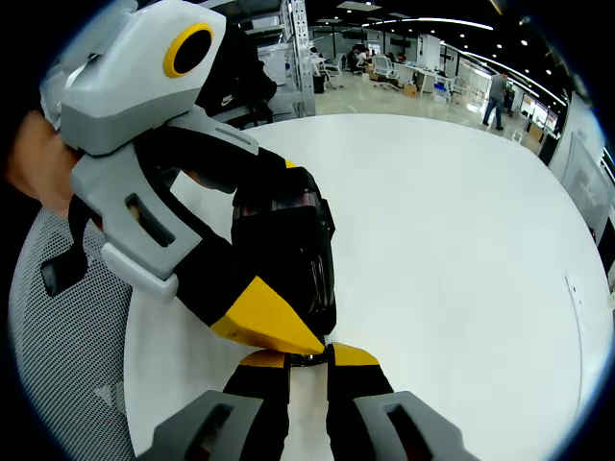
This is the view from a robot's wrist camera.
Query: The small dark blade hook at (309, 361) or the point at (439, 169), which one's closer?
a. the small dark blade hook at (309, 361) b. the point at (439, 169)
Result: a
Query: The point at (377, 131) — depth?
a. 31.5 centimeters b. 62.1 centimeters
Result: a
Query: How far does the camera sit from the black round plastic tape measure at (286, 245)?
a. 4.6 centimeters b. 9.4 centimeters c. 19.1 centimeters
Result: b
Query: Which is nearest the camera out of the point at (390, 104) and the point at (339, 209)?
a. the point at (390, 104) b. the point at (339, 209)
Result: b
Query: Is the point at (435, 257) located more distant from the camera compared to the point at (448, 115)?
a. Yes b. No
Result: b
Query: Has the point at (387, 100) got more than 400 centimeters of space between it and the camera?
a. Yes b. No
Result: b
